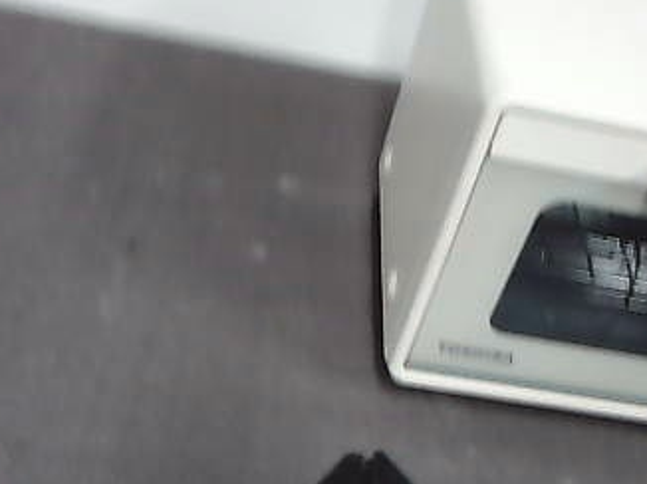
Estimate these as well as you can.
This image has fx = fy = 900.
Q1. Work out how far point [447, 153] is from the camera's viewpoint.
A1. approximately 42.7 centimetres

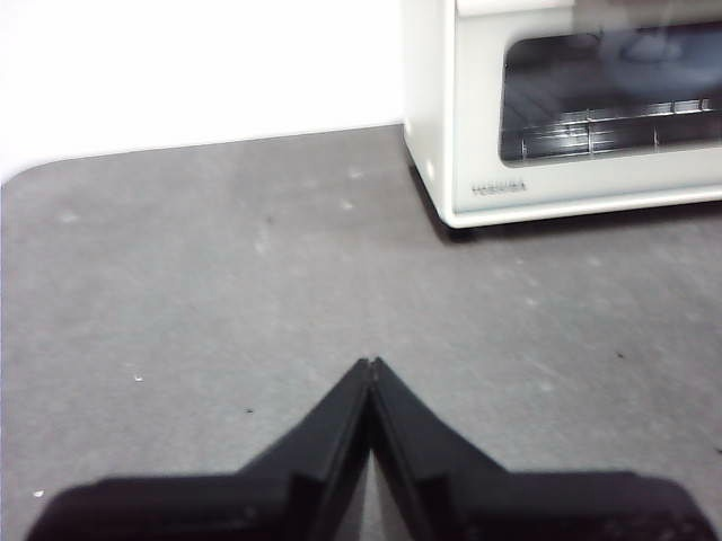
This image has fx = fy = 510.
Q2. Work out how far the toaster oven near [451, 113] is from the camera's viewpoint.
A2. approximately 35.7 centimetres

